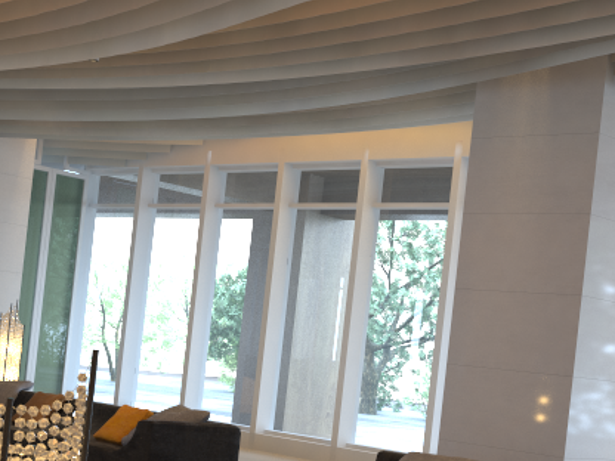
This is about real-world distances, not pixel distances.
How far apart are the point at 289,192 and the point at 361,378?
2.59 meters

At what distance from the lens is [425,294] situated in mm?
14486

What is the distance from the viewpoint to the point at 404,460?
8508mm

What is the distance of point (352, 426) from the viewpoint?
15.0 metres

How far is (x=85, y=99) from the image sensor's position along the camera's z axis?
14469 millimetres

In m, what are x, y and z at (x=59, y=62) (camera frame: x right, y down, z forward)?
(-2.15, -1.45, 11.85)

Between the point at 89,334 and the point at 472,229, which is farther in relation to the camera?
the point at 89,334

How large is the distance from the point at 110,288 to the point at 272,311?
3.50 metres

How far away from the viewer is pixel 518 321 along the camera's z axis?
10279 mm

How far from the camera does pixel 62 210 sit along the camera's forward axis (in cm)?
1863

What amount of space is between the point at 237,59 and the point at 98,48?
46.2 inches

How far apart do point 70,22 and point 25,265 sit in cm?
764

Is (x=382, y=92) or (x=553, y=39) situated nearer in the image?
(x=553, y=39)

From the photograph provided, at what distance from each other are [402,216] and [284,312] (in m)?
2.11

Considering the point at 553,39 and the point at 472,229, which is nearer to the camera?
the point at 553,39

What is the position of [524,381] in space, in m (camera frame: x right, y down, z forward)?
(1.70, 1.18, 10.15)

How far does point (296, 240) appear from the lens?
16.1 m

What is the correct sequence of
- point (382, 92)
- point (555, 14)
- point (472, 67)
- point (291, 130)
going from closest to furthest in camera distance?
1. point (555, 14)
2. point (472, 67)
3. point (382, 92)
4. point (291, 130)

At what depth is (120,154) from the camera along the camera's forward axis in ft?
59.6

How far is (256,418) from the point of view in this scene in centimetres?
1579

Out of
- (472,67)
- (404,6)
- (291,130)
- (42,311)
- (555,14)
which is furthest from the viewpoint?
(42,311)

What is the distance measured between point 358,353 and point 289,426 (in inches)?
55.6

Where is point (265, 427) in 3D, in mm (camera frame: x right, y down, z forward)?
(-516, 2402, 15889)
